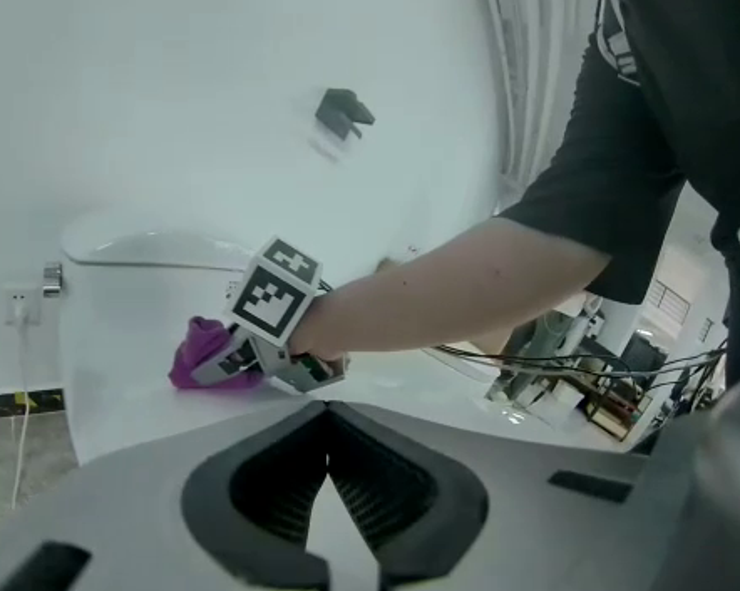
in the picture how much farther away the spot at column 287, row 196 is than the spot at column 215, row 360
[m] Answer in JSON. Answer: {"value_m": 0.492}
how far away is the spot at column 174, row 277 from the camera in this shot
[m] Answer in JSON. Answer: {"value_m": 0.295}
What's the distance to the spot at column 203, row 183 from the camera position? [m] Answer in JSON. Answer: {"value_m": 0.490}
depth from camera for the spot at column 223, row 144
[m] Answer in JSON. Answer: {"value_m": 0.483}
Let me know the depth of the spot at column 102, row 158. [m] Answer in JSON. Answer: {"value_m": 0.280}
